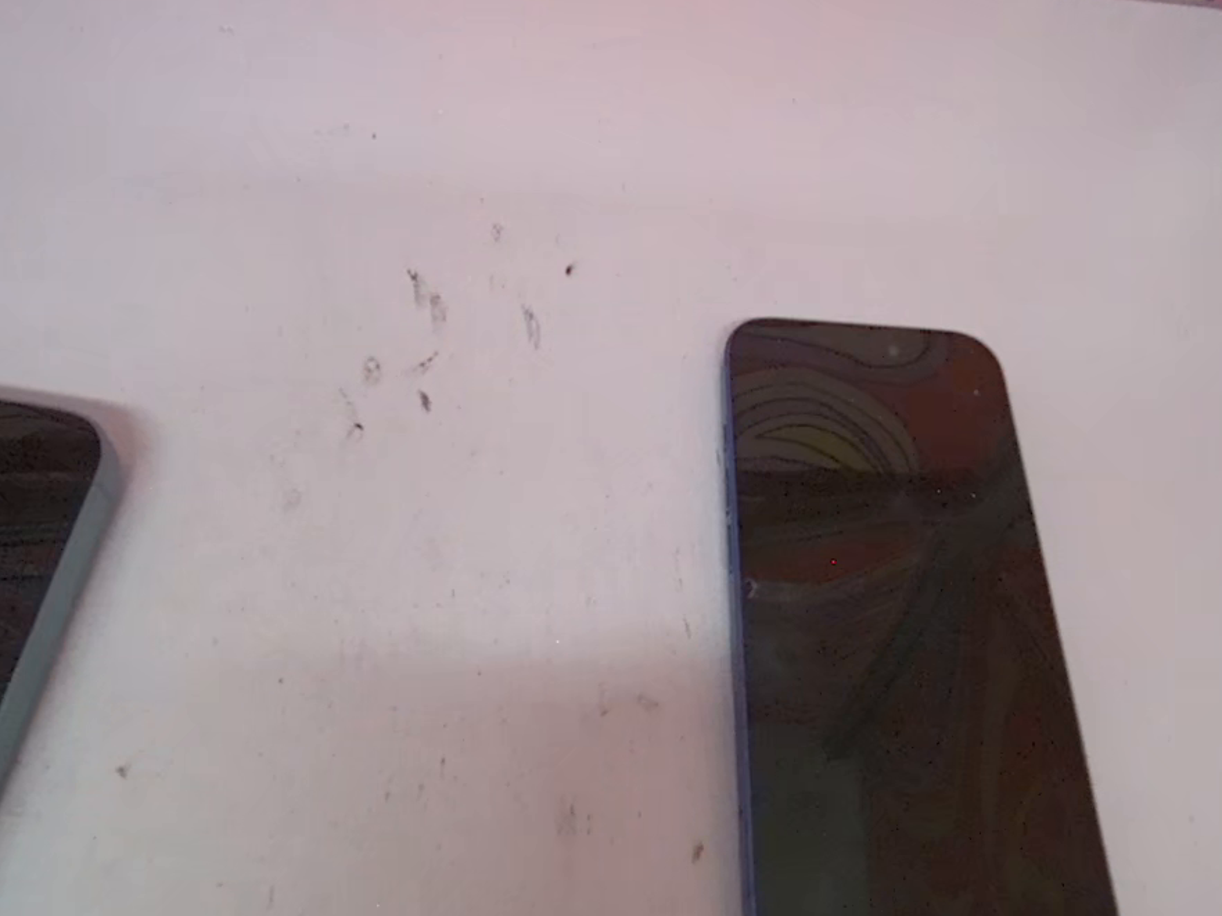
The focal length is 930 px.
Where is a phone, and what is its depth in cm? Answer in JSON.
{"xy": [923, 839], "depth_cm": 18.0}
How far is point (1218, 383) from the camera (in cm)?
26.4
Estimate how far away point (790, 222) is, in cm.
26.8
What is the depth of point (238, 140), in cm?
25.2
